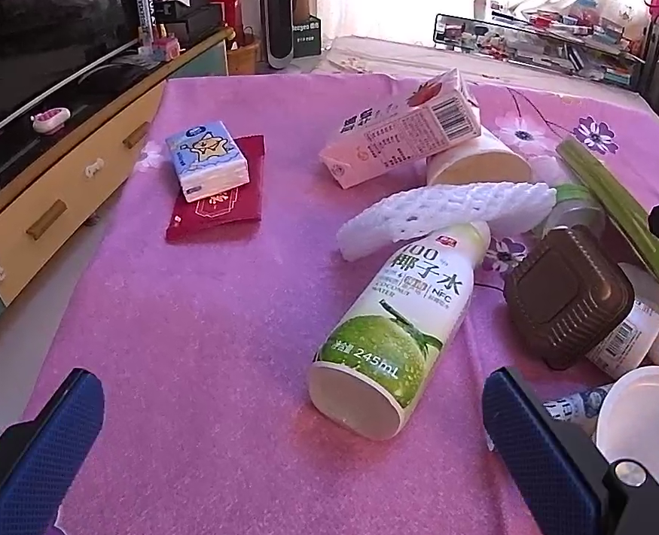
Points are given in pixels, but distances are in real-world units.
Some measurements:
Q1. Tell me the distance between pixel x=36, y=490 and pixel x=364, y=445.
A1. About 17.3 cm.

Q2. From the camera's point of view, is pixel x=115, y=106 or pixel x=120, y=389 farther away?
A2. Pixel x=115, y=106.

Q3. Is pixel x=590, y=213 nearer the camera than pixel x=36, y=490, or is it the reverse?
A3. Pixel x=36, y=490.

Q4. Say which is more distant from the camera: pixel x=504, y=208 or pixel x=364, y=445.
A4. Pixel x=504, y=208.

